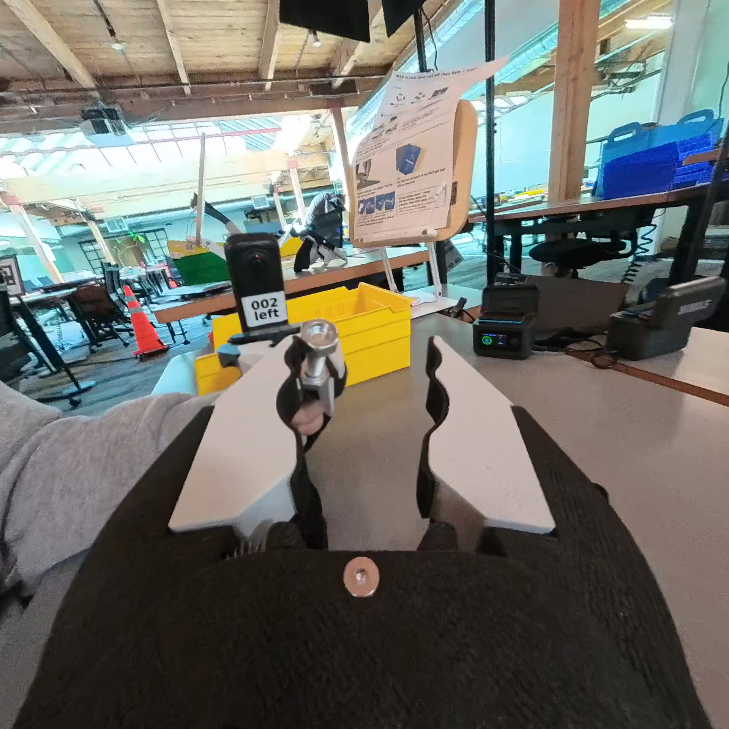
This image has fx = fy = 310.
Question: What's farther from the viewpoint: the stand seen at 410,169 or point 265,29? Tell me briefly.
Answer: Point 265,29 is the more distant one.

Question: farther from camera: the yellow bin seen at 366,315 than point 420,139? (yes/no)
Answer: No.

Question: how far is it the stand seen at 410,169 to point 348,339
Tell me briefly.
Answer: Looks like 45.5 cm.

